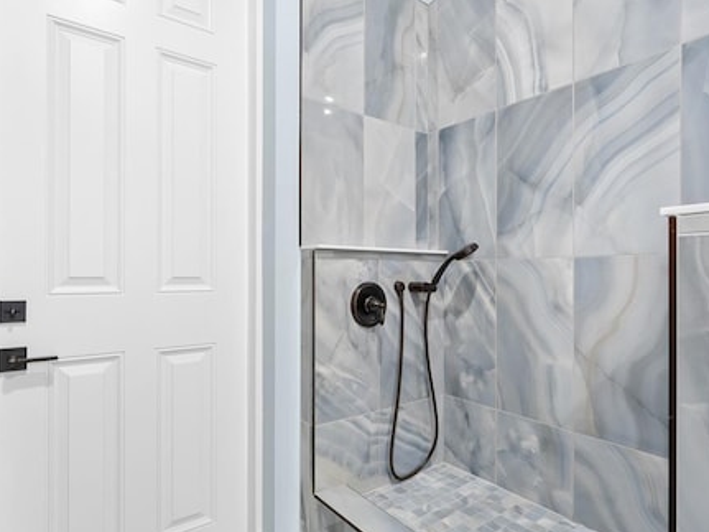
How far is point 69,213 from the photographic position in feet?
4.24

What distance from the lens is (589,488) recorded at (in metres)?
1.52

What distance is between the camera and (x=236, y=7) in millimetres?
1611

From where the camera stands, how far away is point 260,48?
161 centimetres

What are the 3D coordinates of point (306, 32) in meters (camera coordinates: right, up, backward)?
(-0.18, 0.86, -1.63)

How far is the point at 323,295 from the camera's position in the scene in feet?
5.24

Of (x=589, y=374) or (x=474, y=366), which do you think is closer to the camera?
(x=589, y=374)

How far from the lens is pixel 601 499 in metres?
1.49

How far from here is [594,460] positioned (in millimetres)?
1512

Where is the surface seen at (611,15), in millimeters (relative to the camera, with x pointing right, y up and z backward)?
(824, 806, -1471)

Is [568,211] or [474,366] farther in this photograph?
[474,366]

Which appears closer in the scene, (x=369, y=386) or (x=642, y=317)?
(x=642, y=317)

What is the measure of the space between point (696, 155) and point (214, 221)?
149 centimetres

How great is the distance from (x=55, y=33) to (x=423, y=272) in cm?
151

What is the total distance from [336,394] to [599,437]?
0.88 m

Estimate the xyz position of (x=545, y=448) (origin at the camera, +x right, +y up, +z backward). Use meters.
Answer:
(0.68, -0.65, -1.64)

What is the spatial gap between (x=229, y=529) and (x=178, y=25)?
1.76 m

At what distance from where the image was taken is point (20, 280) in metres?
1.22

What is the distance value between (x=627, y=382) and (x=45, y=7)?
81.5 inches

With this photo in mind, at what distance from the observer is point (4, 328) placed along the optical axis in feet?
3.92

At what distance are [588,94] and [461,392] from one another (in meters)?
1.22
